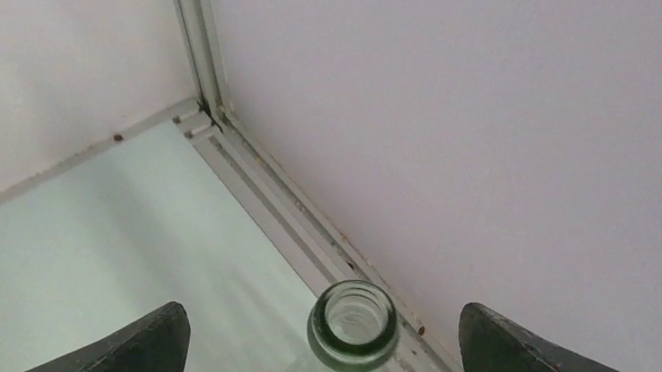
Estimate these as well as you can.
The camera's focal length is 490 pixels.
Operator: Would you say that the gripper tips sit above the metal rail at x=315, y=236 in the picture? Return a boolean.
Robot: false
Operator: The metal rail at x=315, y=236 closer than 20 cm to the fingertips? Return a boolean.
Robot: false
